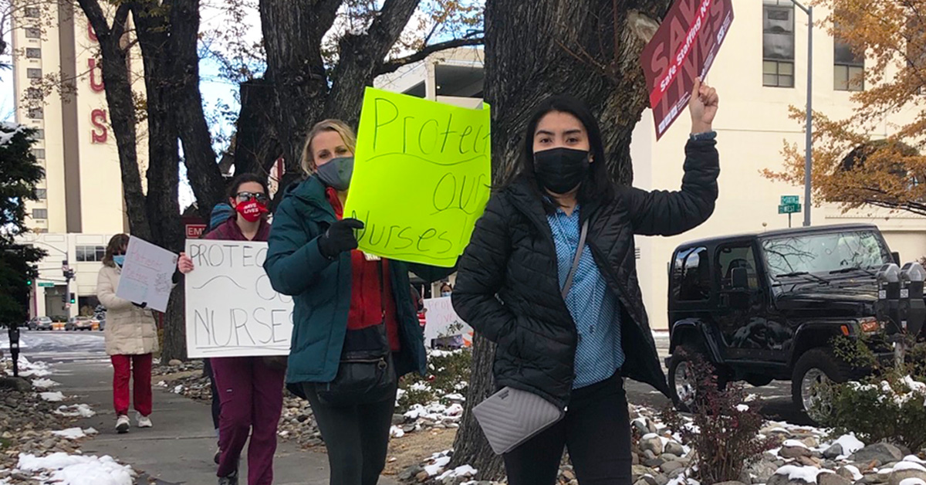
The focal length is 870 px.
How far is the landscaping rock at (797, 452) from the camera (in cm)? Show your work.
Edges: (778, 452), (812, 452)
Physical span ≈ 20.6 cm
Apparent span = 812 - 778 = 34 px
Depth = focal length * physical span / apparent span = 870 * 20.6 / 34 = 527.1 cm
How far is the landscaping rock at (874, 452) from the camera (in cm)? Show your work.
Edges: (854, 452), (904, 455)
Physical span ≈ 29.3 cm
Apparent span = sqrt((904 - 854)^2 + (455 - 452)^2) = 50 px
Depth = focal length * physical span / apparent span = 870 * 29.3 / 50 = 509.8 cm
